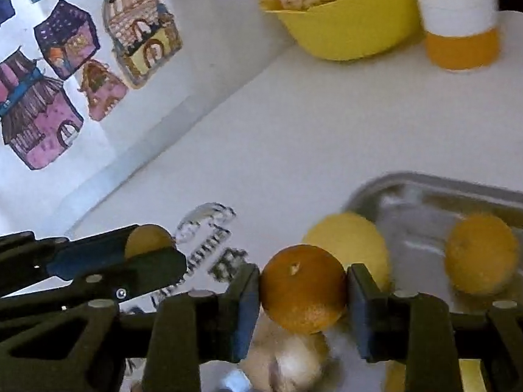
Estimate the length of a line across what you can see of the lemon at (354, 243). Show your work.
Real size ~ 5.1 cm
Endpoints: (320, 220), (390, 267)
Size in the image = sqrt((390 - 320)**2 + (267 - 220)**2) = 84 px
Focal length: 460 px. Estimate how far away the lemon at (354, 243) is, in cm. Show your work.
Distance from the camera = focal length * real size / size in the image = 460 * 5.1 / 84 = 27.9 cm
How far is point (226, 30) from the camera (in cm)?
52.2
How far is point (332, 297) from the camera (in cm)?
13.3
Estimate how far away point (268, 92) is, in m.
0.52
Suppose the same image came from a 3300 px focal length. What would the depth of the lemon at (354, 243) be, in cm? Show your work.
Distance from the camera = focal length * real size / size in the image = 3300 * 5.1 / 84 = 200.4 cm
